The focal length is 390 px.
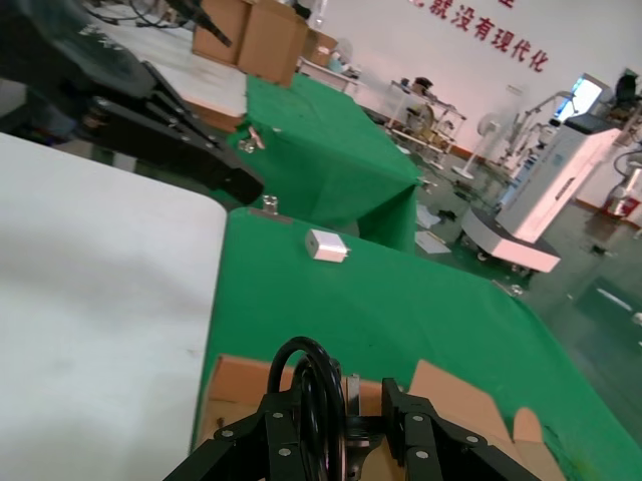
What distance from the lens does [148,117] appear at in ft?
0.766

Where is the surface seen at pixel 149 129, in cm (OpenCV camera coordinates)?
(-9.8, -6.4, 22.1)

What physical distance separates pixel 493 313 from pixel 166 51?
1.306 m

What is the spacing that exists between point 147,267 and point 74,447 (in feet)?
0.692

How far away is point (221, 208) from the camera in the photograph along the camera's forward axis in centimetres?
62.0

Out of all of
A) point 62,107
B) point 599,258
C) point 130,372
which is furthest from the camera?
point 599,258

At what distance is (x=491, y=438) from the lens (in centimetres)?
40.4

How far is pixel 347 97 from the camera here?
7.020ft

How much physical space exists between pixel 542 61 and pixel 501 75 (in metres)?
0.628

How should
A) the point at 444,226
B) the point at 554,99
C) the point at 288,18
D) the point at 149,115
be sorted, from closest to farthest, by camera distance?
the point at 149,115 < the point at 288,18 < the point at 444,226 < the point at 554,99

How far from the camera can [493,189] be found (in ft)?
17.516

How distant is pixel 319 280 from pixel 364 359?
139 mm

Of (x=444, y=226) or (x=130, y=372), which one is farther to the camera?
(x=444, y=226)

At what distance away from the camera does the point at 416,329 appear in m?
0.556

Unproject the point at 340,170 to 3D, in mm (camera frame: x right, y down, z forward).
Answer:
(51, -211, 1151)

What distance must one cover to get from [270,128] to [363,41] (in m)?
4.810

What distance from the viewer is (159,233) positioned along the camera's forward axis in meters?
0.500

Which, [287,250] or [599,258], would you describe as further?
[599,258]

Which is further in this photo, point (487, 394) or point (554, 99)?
point (554, 99)

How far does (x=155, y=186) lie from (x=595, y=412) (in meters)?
0.728

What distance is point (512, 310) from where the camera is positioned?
2.430 ft

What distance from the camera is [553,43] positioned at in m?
5.507

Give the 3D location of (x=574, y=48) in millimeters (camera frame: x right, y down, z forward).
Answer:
(3604, -2797, 5574)
